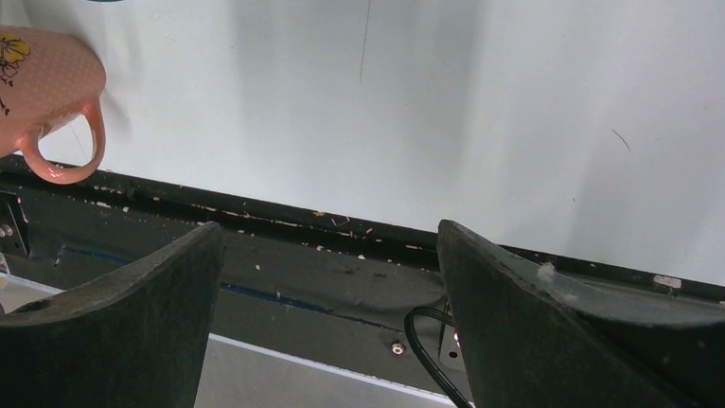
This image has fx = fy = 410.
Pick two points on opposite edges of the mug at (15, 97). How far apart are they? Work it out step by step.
Real size ~ 8.0 cm
Opposite edges: (14, 153), (18, 27)
Size in the image = sqrt((18 - 14)**2 + (153 - 27)**2) = 126 px
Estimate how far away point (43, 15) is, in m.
0.301
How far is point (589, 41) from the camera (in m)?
0.205
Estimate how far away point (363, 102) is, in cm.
25.5
